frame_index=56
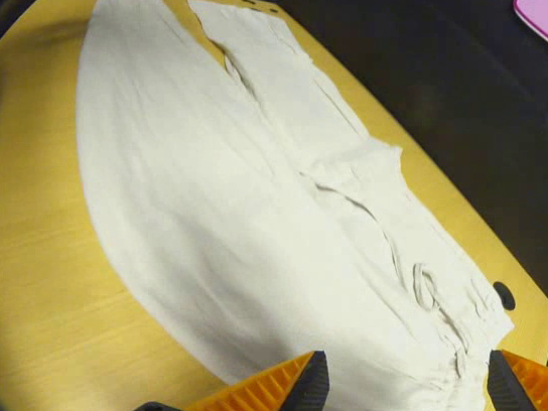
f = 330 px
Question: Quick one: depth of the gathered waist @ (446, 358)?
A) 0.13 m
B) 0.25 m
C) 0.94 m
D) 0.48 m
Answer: B

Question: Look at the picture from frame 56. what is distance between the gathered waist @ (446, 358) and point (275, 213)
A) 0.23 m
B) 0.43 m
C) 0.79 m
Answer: A

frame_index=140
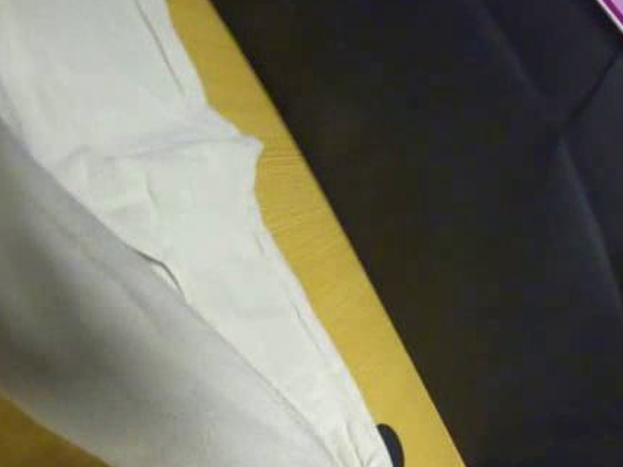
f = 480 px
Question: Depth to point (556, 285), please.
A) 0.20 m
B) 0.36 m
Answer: B

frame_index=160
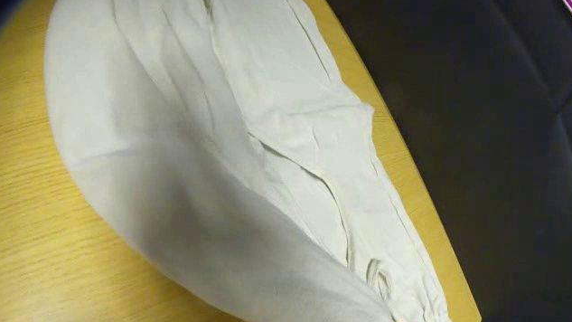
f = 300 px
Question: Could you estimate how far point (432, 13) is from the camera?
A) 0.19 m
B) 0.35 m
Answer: B

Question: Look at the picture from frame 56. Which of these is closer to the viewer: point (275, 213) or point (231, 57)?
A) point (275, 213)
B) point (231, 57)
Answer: A

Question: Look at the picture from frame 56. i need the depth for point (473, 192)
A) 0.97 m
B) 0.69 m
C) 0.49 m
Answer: C

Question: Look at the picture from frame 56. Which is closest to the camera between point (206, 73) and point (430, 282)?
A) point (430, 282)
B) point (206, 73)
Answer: A

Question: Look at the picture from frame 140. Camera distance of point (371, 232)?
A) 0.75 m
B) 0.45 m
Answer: B

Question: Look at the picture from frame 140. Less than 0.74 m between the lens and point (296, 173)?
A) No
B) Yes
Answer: B

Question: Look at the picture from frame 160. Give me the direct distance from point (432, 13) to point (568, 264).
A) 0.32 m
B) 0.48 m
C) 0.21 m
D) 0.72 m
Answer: B

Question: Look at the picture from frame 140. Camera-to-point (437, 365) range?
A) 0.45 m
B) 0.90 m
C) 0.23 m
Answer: A

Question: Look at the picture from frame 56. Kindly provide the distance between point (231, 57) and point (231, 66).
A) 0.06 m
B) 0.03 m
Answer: B

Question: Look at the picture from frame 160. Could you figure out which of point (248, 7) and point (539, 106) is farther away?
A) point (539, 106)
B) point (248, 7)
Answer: B

